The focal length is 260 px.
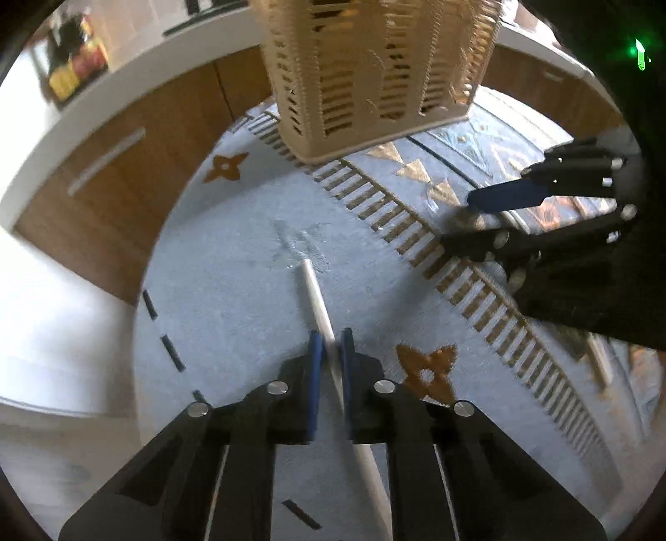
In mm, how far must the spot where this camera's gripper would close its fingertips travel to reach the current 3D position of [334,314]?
15

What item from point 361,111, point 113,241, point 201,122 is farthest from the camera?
point 113,241

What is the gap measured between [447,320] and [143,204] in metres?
0.399

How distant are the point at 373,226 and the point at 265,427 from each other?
0.409 ft

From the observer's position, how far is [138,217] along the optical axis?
303 mm

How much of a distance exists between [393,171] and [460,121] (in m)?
0.112

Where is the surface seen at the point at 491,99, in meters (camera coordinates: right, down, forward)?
(0.198, -0.221, 0.217)

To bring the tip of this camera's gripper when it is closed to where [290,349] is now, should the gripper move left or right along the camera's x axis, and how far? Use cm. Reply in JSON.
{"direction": "left", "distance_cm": 2.2}

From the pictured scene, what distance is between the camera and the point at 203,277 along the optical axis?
14.5 centimetres

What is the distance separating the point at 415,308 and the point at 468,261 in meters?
0.047

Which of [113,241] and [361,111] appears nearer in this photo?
[361,111]

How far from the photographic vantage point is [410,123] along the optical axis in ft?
0.572

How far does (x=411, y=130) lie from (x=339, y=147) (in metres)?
0.067

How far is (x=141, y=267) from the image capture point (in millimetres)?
392

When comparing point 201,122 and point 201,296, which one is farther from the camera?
point 201,122

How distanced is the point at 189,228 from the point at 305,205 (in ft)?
0.278

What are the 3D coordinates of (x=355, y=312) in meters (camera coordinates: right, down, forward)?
(0.012, 0.019, 0.134)

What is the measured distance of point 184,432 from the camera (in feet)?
0.173

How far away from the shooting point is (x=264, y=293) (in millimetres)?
140

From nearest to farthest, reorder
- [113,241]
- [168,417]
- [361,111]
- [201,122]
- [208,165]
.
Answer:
1. [168,417]
2. [361,111]
3. [208,165]
4. [201,122]
5. [113,241]

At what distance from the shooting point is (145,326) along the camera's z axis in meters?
0.134

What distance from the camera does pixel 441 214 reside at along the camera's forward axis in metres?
0.154

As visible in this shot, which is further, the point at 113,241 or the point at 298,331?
the point at 113,241

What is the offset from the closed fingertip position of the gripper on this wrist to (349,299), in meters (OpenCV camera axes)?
(0.009, -0.023, 0.006)

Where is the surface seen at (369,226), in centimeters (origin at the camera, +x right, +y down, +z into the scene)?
(2.2, -3.0, 15.2)

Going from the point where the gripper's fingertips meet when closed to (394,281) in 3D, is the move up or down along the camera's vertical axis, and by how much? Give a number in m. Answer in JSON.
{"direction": "up", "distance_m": 0.032}

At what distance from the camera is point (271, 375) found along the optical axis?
0.123m
